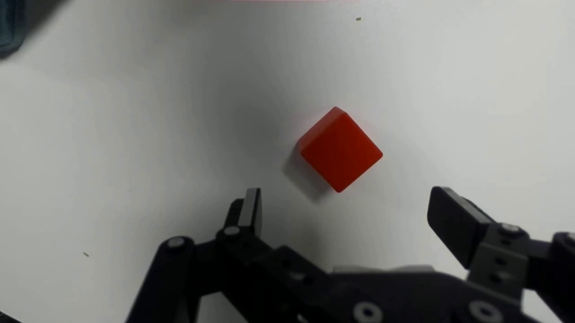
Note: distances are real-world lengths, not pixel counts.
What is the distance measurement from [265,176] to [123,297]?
0.21m

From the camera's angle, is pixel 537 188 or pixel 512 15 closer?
pixel 512 15

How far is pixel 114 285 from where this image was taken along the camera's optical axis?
13.33 inches

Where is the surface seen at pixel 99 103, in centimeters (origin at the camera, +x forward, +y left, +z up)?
(28.9, 17.2, 5.4)

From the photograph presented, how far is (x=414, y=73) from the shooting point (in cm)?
28.0

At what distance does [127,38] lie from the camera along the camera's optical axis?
0.27 m

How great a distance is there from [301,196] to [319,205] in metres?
0.02

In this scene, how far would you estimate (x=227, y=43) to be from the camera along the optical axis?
274 millimetres

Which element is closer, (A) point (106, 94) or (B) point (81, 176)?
(A) point (106, 94)

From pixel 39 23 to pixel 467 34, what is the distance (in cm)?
37.8

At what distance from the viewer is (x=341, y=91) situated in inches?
11.19

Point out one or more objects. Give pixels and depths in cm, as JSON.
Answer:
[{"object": "block", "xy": [342, 152], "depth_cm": 24.9}]

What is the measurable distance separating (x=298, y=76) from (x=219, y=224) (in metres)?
0.17

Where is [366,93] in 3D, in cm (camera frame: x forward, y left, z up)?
(28.4, -7.7, 6.3)

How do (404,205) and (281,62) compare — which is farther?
(404,205)

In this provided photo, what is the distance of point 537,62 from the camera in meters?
0.28

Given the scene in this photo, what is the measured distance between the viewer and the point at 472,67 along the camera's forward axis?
0.28m

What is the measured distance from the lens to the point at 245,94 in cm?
28.6
